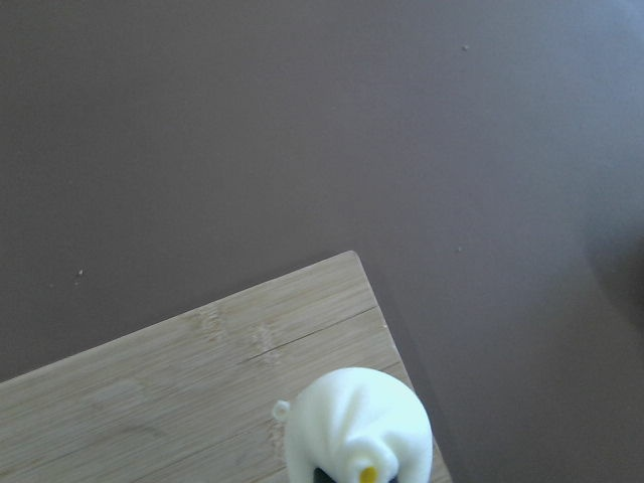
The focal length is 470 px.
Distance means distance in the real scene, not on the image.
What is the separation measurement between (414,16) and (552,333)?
22.9cm

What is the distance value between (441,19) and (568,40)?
0.318ft

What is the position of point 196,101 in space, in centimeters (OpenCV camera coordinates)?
(-7.7, -8.7, 28.5)

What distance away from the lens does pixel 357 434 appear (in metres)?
0.140

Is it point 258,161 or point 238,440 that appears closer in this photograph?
point 238,440

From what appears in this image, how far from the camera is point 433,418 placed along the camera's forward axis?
0.256 metres

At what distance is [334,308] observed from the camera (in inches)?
9.82

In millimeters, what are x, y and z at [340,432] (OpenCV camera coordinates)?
(5, 57, 142)

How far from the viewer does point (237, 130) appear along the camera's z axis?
28.4cm

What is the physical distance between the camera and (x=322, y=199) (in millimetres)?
280

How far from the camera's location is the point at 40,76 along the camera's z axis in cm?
27.5

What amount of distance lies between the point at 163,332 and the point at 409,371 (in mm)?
133

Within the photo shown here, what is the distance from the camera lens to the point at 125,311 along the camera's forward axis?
248 millimetres

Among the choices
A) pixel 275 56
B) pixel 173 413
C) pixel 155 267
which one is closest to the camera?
pixel 173 413

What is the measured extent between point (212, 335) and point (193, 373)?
2.0cm

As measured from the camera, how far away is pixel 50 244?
0.251 metres

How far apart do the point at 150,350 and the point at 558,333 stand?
23.2 cm

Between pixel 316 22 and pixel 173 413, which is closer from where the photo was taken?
pixel 173 413

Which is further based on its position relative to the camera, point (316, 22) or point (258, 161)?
point (316, 22)

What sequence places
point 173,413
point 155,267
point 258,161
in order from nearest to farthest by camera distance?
point 173,413 < point 155,267 < point 258,161

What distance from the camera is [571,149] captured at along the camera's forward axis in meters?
0.315

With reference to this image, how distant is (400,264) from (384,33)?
160 mm

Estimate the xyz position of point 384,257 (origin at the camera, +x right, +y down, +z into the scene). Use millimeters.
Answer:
(37, 8, 276)
